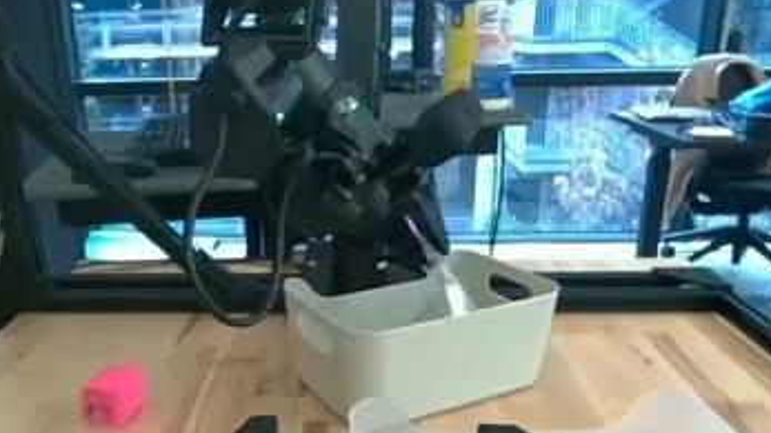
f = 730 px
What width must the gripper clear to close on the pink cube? ~47mm
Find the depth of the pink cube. ~534mm
